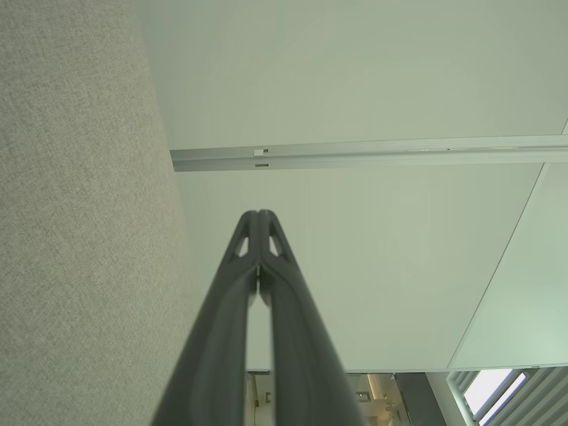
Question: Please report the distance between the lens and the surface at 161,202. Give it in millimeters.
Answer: The depth is 334 mm.

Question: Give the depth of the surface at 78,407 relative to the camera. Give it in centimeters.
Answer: It's 18.0 cm away.

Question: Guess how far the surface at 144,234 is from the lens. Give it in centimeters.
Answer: Looks like 28.5 cm.

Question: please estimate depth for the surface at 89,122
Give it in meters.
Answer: The camera is 0.196 m from the surface at 89,122.

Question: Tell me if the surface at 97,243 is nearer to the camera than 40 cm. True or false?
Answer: true

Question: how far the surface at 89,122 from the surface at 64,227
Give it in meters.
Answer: That's roughly 0.081 m.

